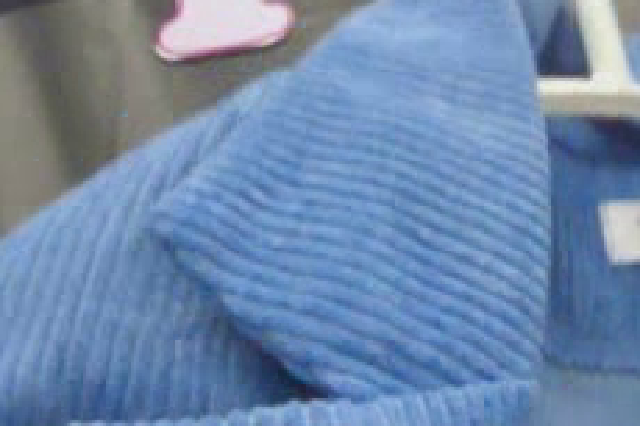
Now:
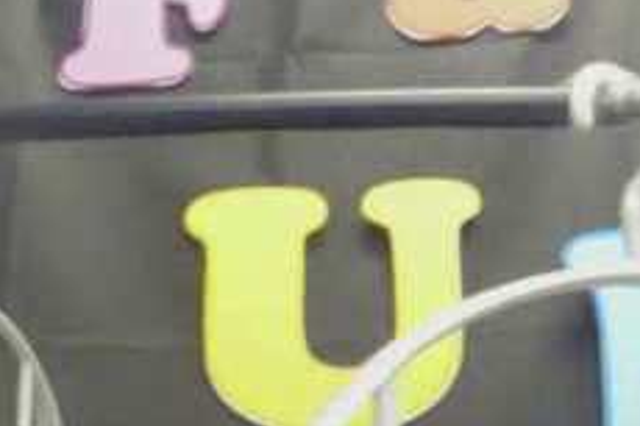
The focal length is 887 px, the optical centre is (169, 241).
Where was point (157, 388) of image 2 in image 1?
hidden
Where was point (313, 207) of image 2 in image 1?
hidden
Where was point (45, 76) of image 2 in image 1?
[142, 48]
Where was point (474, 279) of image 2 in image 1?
hidden
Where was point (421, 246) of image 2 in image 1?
hidden
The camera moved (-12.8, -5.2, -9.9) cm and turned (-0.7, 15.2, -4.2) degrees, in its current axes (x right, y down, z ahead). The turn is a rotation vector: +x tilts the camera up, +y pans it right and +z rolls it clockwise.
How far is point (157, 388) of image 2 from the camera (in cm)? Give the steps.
Same point in image 1: hidden, so can't triangulate
Depth ≈ 92.2 cm
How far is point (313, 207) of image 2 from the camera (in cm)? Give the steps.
Same point in image 1: hidden, so can't triangulate
Depth ≈ 96.5 cm
